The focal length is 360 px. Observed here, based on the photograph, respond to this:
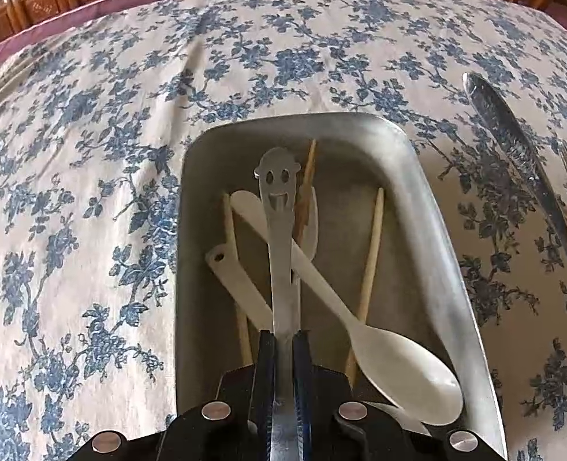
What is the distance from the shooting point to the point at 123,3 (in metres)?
0.793

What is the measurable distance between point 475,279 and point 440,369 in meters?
0.076

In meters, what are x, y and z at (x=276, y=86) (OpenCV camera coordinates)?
(-0.006, -0.129, 0.300)

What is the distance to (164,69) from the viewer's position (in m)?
0.334

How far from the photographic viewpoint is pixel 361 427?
0.231ft

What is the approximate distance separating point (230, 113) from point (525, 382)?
0.939ft

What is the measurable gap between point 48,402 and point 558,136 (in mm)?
471

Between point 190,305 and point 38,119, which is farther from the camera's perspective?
point 38,119

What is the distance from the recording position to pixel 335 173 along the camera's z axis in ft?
0.734

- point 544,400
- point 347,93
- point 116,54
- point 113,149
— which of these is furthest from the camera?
point 116,54

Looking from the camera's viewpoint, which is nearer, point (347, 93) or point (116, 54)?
point (347, 93)

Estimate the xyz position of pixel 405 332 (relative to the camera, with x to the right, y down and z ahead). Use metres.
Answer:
(0.066, 0.054, 0.177)

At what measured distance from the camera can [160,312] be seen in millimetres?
191

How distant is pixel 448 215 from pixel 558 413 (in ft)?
0.491

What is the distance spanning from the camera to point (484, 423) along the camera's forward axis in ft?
0.365

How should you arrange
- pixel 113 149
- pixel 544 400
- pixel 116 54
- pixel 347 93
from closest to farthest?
pixel 544 400
pixel 113 149
pixel 347 93
pixel 116 54

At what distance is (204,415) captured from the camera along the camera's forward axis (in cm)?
7.5

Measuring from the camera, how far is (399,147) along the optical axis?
18.8cm

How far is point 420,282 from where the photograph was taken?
0.192m

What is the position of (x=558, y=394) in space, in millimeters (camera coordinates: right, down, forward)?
(165, 94, 148)

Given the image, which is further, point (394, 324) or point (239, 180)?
point (239, 180)

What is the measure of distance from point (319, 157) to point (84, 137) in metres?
0.220

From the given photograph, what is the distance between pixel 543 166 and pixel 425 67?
154 mm
